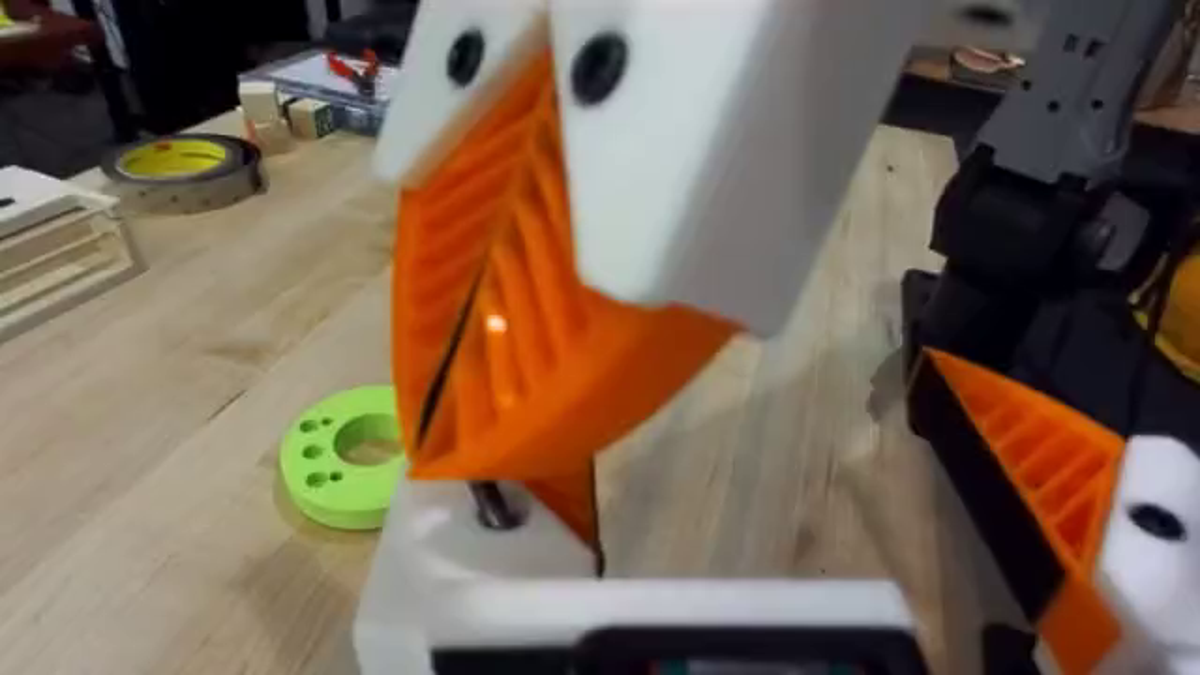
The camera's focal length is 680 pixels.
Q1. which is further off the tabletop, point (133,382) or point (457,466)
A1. Point (457,466) is higher.

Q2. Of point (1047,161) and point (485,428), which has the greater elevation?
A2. It's point (485,428).

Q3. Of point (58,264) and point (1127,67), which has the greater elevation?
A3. Point (1127,67) is higher.

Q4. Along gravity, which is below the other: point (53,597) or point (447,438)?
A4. Point (53,597) is lower.

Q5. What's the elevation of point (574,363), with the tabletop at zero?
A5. Its height is 226 millimeters.

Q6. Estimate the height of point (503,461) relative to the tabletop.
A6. Its height is 209 millimeters.

